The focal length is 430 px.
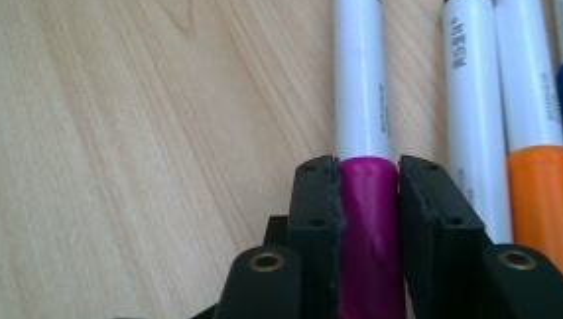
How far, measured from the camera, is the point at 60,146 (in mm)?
132

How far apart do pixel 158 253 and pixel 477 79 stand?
0.321 feet

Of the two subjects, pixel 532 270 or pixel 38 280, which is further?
pixel 38 280

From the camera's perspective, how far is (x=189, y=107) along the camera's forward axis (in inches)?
5.25

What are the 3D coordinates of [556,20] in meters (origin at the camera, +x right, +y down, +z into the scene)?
(0.088, -0.045, 0.127)

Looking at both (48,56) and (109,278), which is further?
(48,56)

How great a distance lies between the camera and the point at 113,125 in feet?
0.438

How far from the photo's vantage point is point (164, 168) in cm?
12.6

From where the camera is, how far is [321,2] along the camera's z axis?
145 mm

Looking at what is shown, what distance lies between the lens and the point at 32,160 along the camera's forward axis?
0.431 feet

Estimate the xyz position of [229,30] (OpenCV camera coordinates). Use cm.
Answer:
(-1.7, -4.2, 14.3)

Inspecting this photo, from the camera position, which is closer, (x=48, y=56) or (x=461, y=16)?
(x=461, y=16)

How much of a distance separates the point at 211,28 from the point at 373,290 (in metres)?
0.102

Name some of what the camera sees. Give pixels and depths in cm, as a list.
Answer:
- white-barrelled marker [363, 73]: 10.0 cm
- orange-capped marker [548, 211]: 9.5 cm

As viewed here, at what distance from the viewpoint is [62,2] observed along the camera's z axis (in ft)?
0.505

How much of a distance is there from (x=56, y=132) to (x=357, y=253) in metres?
0.100

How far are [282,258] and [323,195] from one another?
17 mm

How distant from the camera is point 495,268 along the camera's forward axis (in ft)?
0.196
